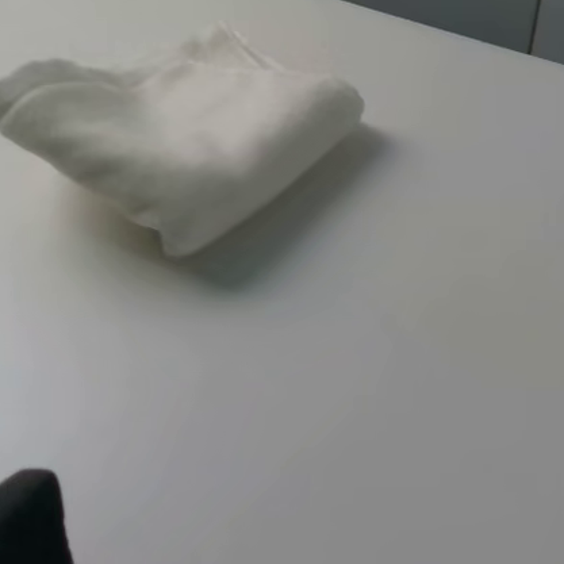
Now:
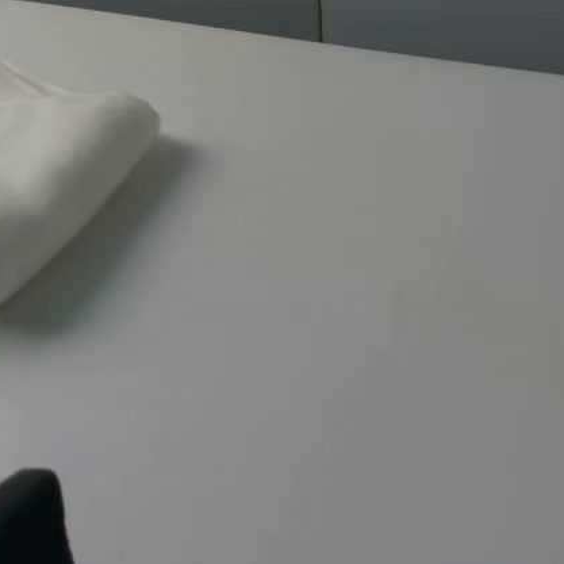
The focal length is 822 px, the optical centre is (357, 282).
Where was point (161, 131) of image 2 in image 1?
[362, 119]
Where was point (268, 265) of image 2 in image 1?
[440, 266]
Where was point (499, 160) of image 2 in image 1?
out of view
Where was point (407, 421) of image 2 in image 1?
[554, 451]
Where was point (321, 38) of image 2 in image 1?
[529, 51]
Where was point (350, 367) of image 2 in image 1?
[505, 383]
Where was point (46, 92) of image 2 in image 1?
[265, 65]
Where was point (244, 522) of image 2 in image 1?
[373, 510]
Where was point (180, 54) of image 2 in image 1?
[393, 48]
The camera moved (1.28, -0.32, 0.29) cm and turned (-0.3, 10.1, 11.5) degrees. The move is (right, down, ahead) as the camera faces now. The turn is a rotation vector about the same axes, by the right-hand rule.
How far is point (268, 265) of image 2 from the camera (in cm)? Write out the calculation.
In image 1: (440, 266)
Lens distortion: small
Without the rotation = (440, 266) rotated by (0.3, -10.1, -11.5) degrees = (290, 260)
Disparity in x = 290 - 268 = 22 px
Pixels from centre = 290 - 357 = -67 px
Depth = (focal length × move right - pixels from centre × move ahead) / disparity = (822 × 1.28 - (-67) × 0.29) / 22 = (1052.16 - (-19.43)) / 22 = 1071.59 / 22 = 48.7 cm
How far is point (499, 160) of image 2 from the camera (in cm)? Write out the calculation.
In image 1: out of view, so can't triangulate
Depth by eye ≈ 55.4 cm
